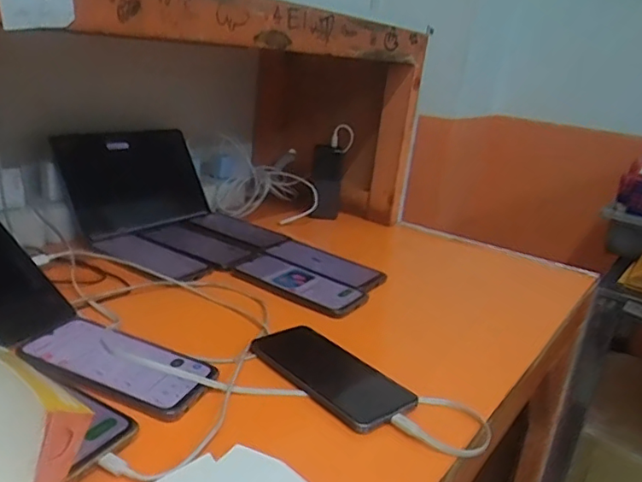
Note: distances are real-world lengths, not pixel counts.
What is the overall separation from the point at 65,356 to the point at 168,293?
0.568 ft

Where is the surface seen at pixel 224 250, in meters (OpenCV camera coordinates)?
(-0.135, 0.014, 0.774)

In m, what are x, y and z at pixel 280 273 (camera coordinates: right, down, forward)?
(-0.053, 0.041, 0.718)

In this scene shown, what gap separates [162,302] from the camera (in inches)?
25.21

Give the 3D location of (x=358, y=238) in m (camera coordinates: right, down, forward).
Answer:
(0.068, -0.006, 1.033)

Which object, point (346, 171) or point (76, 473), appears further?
point (346, 171)

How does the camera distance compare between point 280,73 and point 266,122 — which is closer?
point 280,73

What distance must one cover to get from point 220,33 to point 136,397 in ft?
1.220

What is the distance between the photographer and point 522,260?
2.959ft

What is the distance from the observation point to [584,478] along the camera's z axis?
41.34 inches

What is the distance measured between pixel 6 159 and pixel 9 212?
0.231 ft

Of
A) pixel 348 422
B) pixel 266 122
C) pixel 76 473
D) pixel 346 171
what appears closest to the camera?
pixel 76 473

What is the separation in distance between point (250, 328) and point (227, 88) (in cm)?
64.6

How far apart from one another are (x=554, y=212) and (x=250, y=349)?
3.758 ft

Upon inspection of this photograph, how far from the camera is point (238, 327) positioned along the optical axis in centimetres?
61.4

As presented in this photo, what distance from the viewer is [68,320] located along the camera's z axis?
55.0 centimetres

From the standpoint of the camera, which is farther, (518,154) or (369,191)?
(518,154)

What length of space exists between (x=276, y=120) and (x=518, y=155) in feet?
2.050

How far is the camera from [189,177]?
926mm

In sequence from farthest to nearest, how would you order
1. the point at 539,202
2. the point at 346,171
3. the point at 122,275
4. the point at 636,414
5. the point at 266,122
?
the point at 539,202 > the point at 636,414 > the point at 266,122 > the point at 346,171 > the point at 122,275

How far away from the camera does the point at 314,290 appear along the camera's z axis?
689mm

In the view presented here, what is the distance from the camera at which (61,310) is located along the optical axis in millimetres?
554

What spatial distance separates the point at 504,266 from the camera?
924mm
